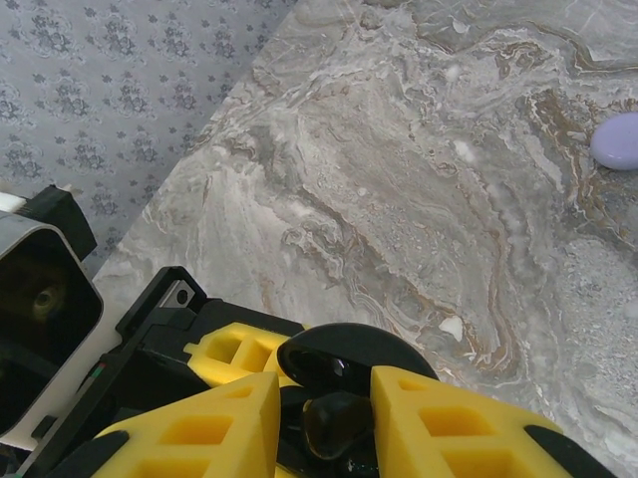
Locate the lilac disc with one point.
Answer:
(620,142)

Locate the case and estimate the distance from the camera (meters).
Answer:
(349,363), 0.099 meters

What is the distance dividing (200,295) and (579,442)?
271 millimetres

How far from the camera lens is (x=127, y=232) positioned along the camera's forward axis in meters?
0.710

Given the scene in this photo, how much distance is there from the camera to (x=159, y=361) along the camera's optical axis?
13.0 cm

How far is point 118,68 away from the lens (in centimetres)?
59.0

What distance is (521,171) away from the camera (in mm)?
357

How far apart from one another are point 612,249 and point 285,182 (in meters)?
0.353

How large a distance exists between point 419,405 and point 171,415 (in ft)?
0.146

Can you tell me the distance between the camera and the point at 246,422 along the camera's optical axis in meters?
0.066

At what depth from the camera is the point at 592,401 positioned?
0.876 ft

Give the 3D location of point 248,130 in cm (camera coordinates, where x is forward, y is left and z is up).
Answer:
(59.4, 10.9, 16.6)

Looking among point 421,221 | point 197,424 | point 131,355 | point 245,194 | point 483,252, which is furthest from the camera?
point 245,194

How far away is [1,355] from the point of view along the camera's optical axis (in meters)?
0.090

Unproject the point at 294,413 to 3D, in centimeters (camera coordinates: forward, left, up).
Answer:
(10.5, 0.7, -4.7)

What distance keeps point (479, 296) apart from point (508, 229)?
0.065 meters

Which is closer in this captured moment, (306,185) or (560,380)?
(560,380)

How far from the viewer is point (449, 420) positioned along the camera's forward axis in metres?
0.071

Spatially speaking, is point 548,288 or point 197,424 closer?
point 197,424
